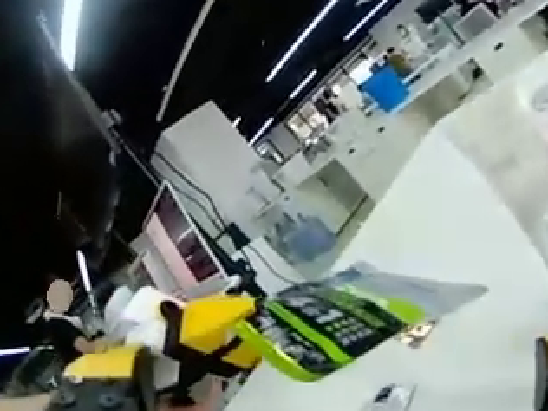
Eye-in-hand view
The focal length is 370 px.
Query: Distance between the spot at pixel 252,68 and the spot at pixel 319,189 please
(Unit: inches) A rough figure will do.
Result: Around 88in, point to point.
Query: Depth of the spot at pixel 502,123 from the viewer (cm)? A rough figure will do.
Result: Somewhere near 18cm.
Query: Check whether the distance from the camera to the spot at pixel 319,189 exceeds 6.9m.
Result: no
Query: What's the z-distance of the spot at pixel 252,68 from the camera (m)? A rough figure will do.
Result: The depth is 5.01m.
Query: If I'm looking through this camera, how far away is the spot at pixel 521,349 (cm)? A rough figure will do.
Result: Looks like 22cm.
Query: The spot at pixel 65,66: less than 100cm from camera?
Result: yes
